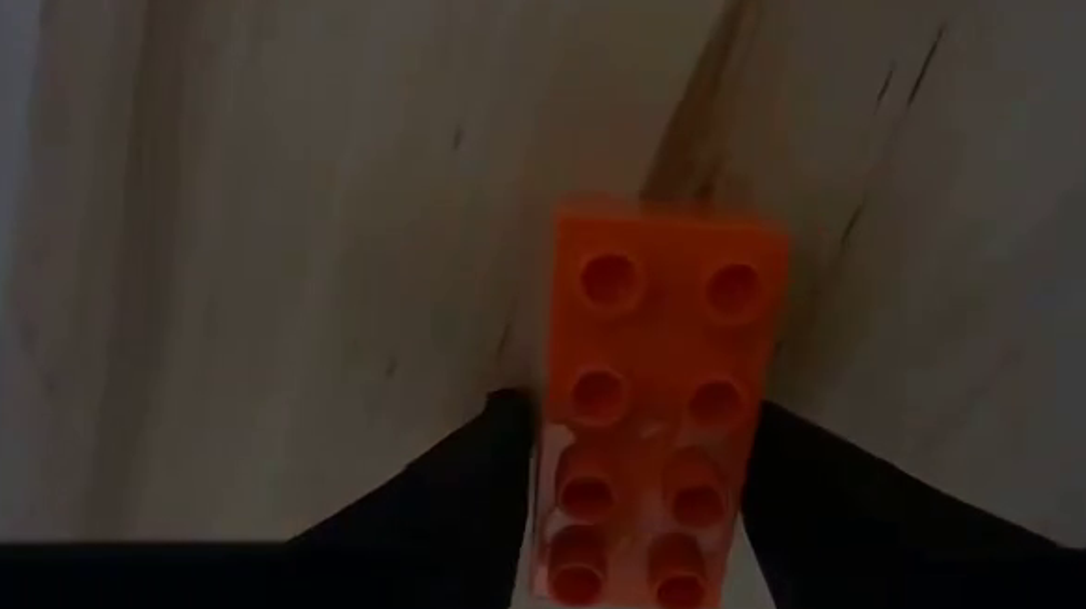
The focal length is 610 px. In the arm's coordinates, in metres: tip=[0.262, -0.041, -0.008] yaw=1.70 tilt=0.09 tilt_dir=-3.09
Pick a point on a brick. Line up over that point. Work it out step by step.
Brick: at (656, 405)
Going straight down, the gripper lands at: (639, 427)
Gap right in the picture ≈ 0.001 m
Gap up in the picture ≈ 0.013 m
Picture right, in the arm's axes = (cos(yaw), sin(yaw)) = (cos(1.70), sin(1.70)) = (-0.129, 0.992)
Picture up, in the arm's axes = (-sin(yaw), cos(yaw)) = (-0.992, -0.129)
Move = gap right × picture right + gap up × picture up = 0.001 × (-0.129, 0.992) + 0.013 × (-0.992, -0.129) = (-0.013, -0.001) m
Target = tip + move = (0.262, -0.041) + (-0.013, -0.001) = (0.249, -0.042) m
Length of the move = √((-0.013)² + (-0.001)²) = 0.013 m
Already lined up (within 0.02 m)? 0.013 < 0.02, so yes
